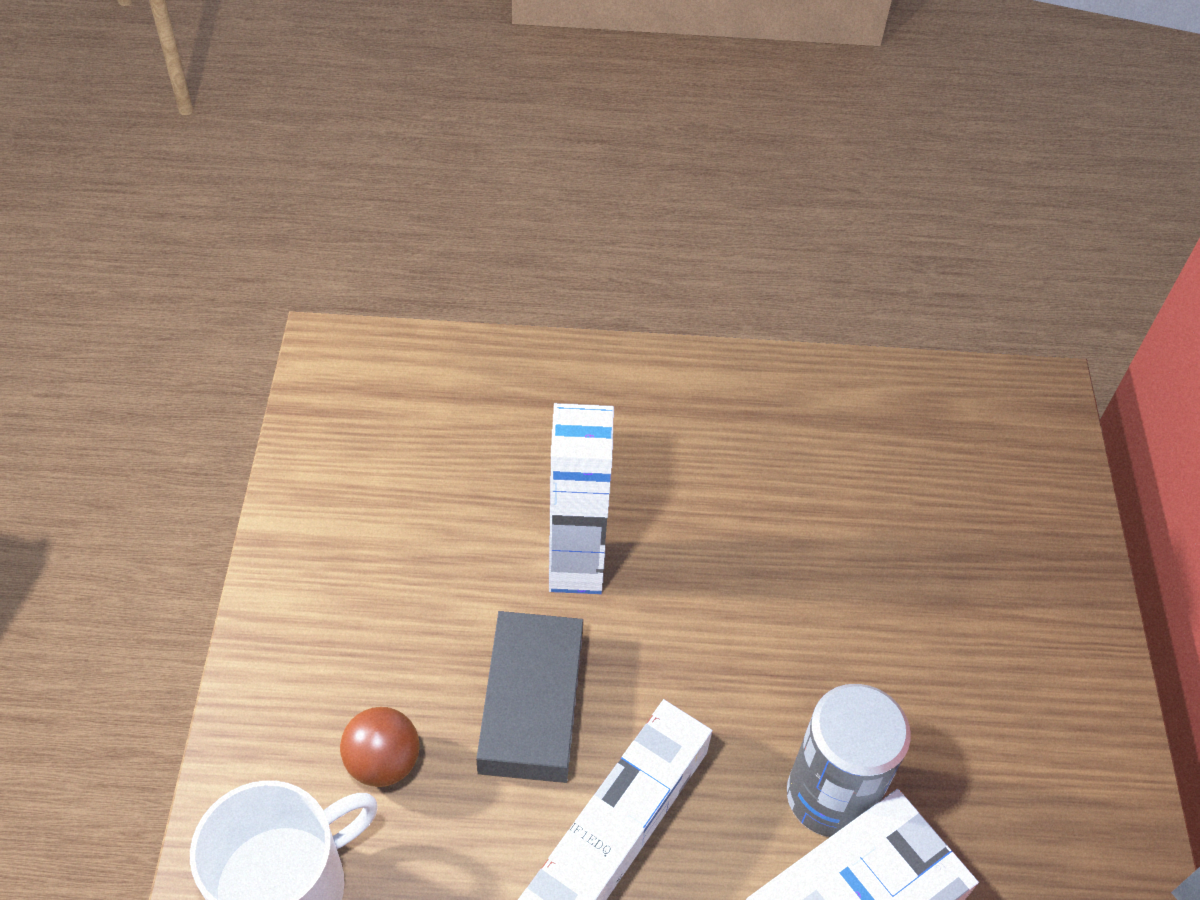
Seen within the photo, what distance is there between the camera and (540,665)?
1.035 meters

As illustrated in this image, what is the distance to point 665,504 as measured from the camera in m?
1.160

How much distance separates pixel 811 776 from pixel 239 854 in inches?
15.92

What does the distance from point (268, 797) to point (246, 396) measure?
1.405 m

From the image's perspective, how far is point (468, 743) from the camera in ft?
3.368

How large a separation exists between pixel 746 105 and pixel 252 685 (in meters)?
1.972

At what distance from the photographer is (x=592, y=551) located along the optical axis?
3.456 ft

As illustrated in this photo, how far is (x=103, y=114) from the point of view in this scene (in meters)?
2.641

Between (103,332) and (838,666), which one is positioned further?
(103,332)

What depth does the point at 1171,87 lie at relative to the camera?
2.814 meters

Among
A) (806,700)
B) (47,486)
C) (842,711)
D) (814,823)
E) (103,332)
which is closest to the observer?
(842,711)

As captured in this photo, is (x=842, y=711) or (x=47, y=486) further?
(x=47, y=486)

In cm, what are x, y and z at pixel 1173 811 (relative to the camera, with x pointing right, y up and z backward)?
(42.5, -26.8, -101.6)

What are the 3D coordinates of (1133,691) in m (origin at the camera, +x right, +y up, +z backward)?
(0.417, -0.189, -1.074)

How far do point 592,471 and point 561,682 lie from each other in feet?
0.562

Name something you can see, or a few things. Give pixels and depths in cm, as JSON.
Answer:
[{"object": "mug", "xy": [274, 844], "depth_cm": 97.2}, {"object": "ball", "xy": [379, 746], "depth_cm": 96.5}]

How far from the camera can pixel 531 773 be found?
3.286 ft

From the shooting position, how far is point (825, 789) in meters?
0.934
